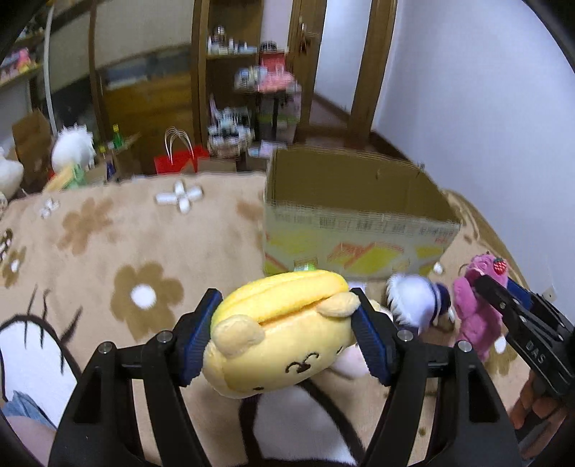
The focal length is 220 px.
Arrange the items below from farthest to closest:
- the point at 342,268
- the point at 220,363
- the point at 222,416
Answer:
the point at 342,268 → the point at 222,416 → the point at 220,363

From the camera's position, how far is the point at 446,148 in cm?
113.0

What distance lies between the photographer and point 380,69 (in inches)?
57.36

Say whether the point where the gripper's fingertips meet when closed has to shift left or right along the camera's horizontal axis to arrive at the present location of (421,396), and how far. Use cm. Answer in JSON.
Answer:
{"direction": "right", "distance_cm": 3.9}

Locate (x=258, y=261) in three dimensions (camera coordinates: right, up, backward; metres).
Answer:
(-0.035, -0.036, -0.291)

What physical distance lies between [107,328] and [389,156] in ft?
6.984

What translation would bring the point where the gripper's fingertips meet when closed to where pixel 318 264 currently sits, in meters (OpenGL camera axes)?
(0.040, 0.000, -0.127)

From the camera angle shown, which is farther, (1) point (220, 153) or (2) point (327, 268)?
(1) point (220, 153)

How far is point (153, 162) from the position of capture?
124.0 cm

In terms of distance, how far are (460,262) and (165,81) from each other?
1.525 metres

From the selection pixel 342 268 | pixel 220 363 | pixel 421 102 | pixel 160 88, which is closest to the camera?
pixel 220 363

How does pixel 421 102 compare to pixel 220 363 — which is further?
pixel 421 102

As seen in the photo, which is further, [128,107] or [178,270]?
[128,107]

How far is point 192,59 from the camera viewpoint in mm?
821

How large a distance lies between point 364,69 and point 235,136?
1.376 m

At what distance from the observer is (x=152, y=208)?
0.348 m

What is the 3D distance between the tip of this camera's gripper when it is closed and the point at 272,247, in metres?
0.111

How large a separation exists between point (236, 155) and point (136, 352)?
4.058 ft

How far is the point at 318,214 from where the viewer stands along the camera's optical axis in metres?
0.202

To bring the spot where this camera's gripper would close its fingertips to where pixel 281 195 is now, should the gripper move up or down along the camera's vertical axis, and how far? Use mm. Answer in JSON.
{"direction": "up", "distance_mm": 99}

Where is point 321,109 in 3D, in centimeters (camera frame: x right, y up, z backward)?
(33.7, 115.5, -178.7)

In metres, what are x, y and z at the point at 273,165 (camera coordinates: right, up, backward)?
(-0.015, 0.091, -0.280)

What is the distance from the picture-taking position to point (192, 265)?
0.277 m

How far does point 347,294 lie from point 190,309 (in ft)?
0.672

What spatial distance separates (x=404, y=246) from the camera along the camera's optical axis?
23.0cm

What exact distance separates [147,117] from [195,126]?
34.8cm

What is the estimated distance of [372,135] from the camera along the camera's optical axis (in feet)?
6.468
